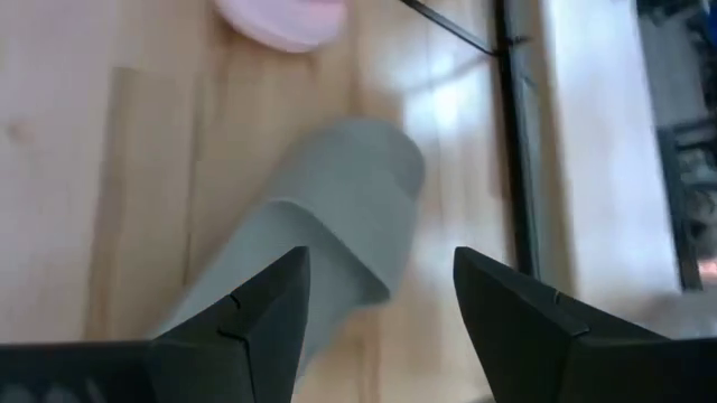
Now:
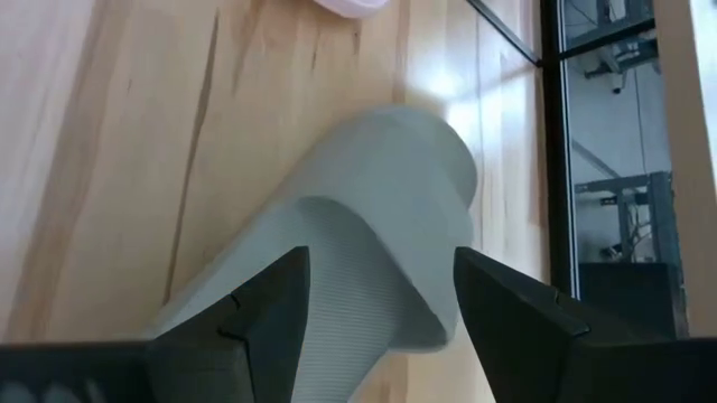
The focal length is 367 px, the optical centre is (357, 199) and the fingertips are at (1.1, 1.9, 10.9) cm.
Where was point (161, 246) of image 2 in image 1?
[176, 241]
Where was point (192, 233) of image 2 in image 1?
[199, 228]
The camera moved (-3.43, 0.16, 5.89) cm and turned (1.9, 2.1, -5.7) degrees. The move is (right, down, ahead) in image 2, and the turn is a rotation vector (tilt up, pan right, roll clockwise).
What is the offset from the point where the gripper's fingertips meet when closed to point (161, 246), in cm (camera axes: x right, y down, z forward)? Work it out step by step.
Match in image 1: (176, 241)
Lens distortion: small
Corrected for the turn = (176, 241) rotated by (-1.9, -2.1, 5.7) degrees = (154, 235)
Disparity in y = 235 - 246 = -11 px
Pixels from centre = 235 - 199 = 36 px
Depth = (focal length * move down - pixels from centre * move ahead) / disparity = (367 * 0.16 - 36 * 5.89) / (-11) = (58.72 - 212.04) / (-11) = -153.32 / (-11) = 13.9 cm
Right of the camera = (x - centre x) * depth / focal length = (161 - 357) * 13.9 / 367 = -7.4 cm
Down from the camera = (y - centre y) * depth / focal length = (246 - 199) * 13.9 / 367 = 1.8 cm
From the fingertips = (right, down, depth) - fingertips = (-7.4, 1.8, 13.9) - (1.1, 1.9, 10.9) = (-8.5, -0.1, 3.0) cm
Between the fingers? no
